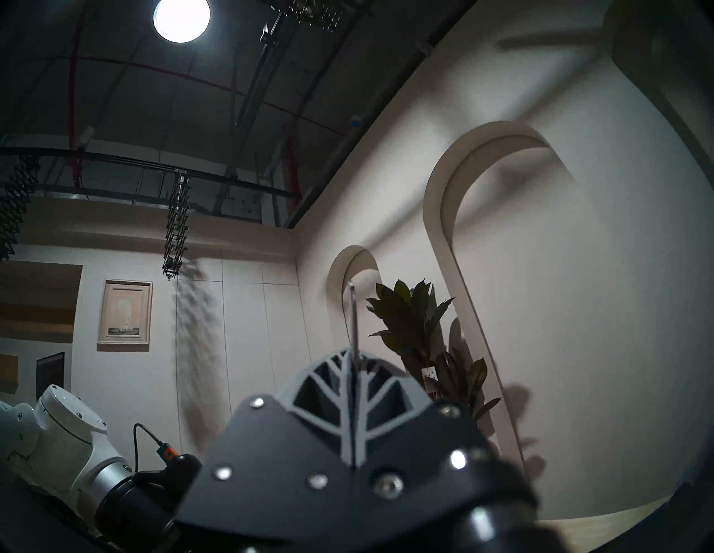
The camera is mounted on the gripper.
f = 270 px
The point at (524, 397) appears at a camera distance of 4.3 feet.
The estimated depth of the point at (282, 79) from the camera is 10.9 feet.
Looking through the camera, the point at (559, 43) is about 3.3 feet away.
